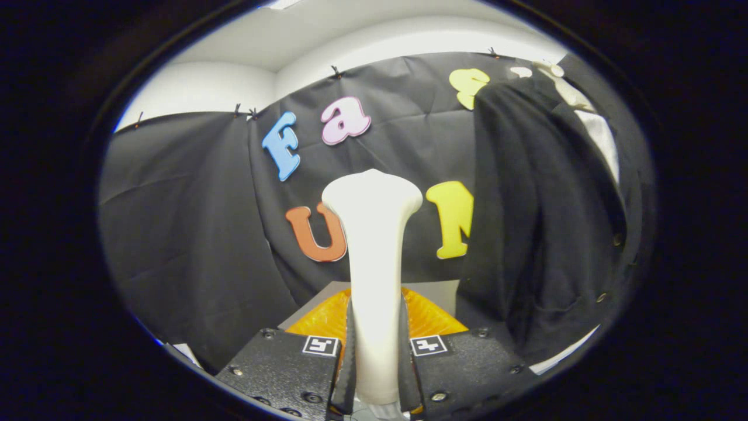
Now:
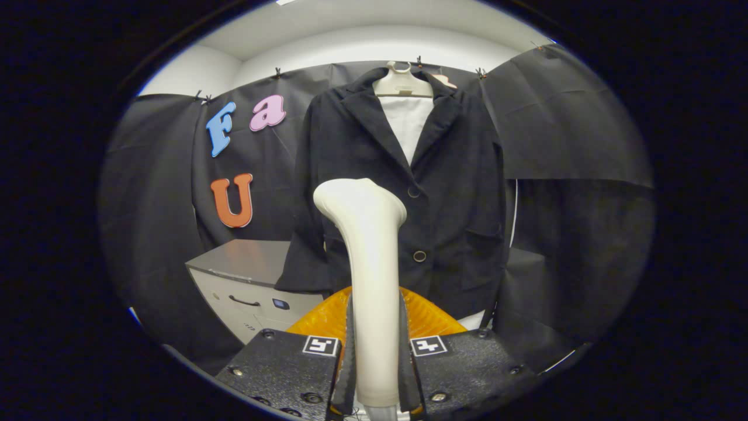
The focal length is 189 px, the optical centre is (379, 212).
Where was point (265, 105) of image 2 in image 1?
[336, 111]
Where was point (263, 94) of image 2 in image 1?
[328, 98]
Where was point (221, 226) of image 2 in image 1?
[306, 261]
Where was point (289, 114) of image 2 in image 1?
[375, 120]
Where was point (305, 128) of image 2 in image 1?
[495, 143]
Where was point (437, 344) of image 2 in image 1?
on the gripper
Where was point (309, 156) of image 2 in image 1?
[523, 195]
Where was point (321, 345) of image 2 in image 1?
on the gripper
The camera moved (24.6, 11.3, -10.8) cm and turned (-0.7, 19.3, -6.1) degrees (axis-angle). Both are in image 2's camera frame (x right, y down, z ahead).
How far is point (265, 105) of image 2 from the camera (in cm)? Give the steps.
Same point in image 1: (336, 111)
Lens distortion: too large to triangulate
Depth by eye ≈ 64.8 cm
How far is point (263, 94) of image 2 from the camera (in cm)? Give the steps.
Same point in image 1: (328, 98)
Lens distortion: too large to triangulate
Depth by eye ≈ 63.1 cm
